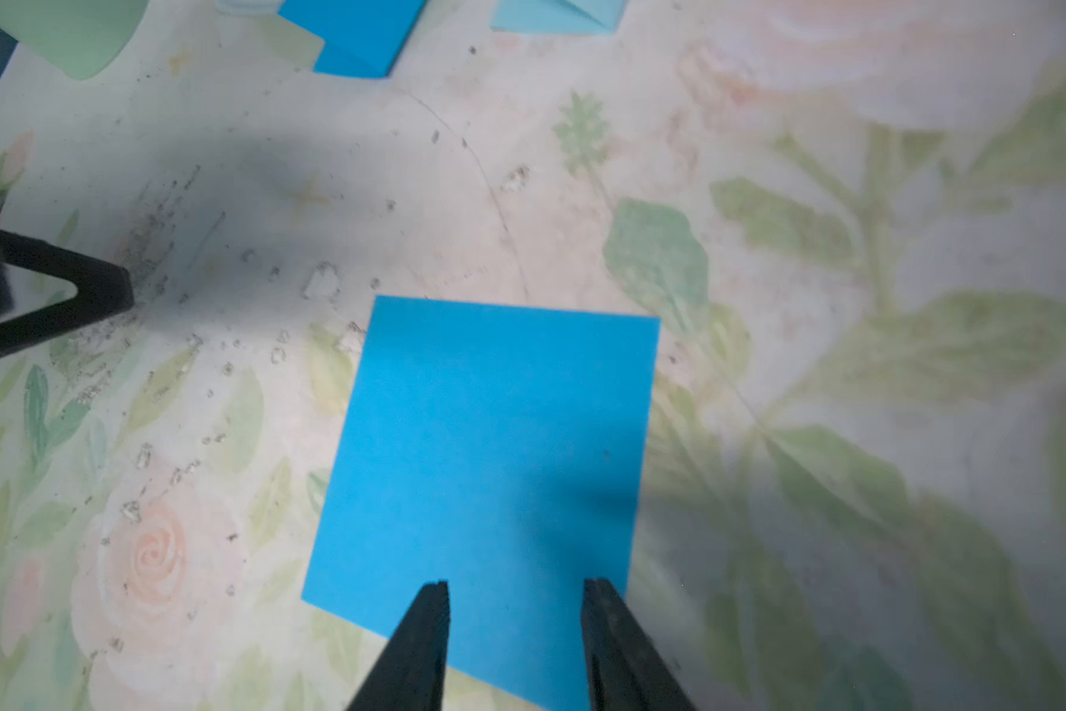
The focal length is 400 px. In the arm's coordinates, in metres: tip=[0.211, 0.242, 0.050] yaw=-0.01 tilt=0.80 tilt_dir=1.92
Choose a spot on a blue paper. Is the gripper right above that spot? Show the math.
Blue paper: at (484, 484)
Where the gripper would land: (548, 566)
Gap right in the picture ≈ -0.023 m
Gap up in the picture ≈ 0.025 m
Picture right, in the arm's axes = (cos(yaw), sin(yaw)) = (cos(-0.01), sin(-0.01)) = (1.000, -0.010)
Picture up, in the arm's axes = (-sin(yaw), cos(yaw)) = (0.010, 1.000)
Move = gap right × picture right + gap up × picture up = -0.023 × (1.000, -0.010) + 0.025 × (0.010, 1.000) = (-0.023, 0.025) m
New position = tip + move = (0.211, 0.242) + (-0.023, 0.025) = (0.188, 0.267) m
Length of the move = √((-0.023)² + 0.025²) = 0.034 m
Lined up (within 0.02 m)? 0.034 ≥ 0.02, so no
